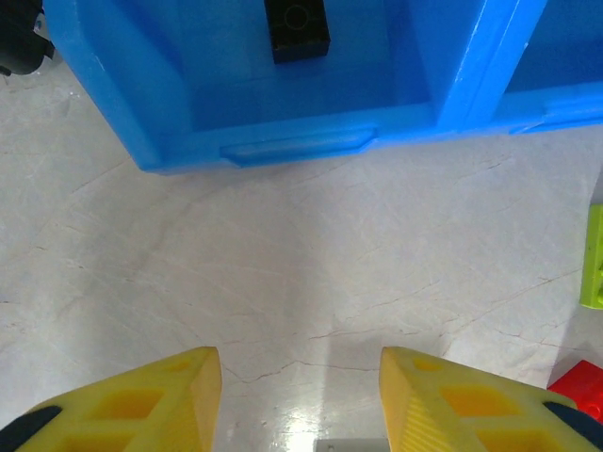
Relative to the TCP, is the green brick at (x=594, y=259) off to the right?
yep
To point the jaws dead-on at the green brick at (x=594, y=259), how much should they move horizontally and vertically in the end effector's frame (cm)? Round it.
18 centimeters to the right, 4 centimeters down
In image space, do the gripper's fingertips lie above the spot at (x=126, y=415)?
yep
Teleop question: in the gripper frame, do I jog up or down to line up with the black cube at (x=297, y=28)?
up
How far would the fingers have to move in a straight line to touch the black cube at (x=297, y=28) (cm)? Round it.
18 centimeters
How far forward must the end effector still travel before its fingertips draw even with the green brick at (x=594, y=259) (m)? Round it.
0.12 meters
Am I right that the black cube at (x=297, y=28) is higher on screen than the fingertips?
yep
